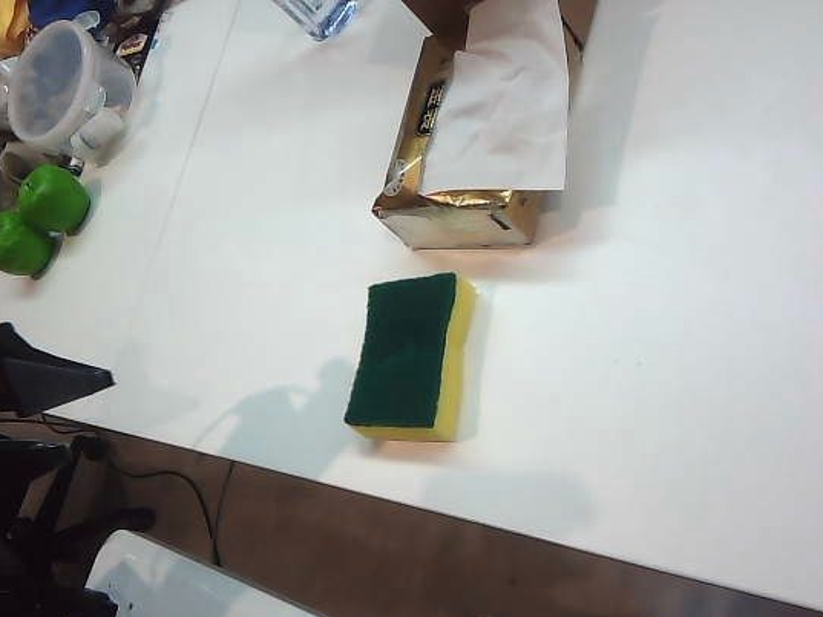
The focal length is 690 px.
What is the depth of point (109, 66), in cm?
87.7
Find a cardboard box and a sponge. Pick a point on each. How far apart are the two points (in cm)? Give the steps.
Cardboard box: pixel (474, 218), depth: about 42.7 cm
Sponge: pixel (406, 394), depth: about 43.1 cm
Gap in the image plane: about 11.6 cm
Depth gap = 43.1 - 42.7 = 0.4 cm
Straight-line distance = sqrt(gap in the image plane^2 + depth gap^2) = sqrt(11.6^2 + 0.4^2) = 11.6 cm
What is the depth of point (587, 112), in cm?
44.6
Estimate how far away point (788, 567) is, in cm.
30.3
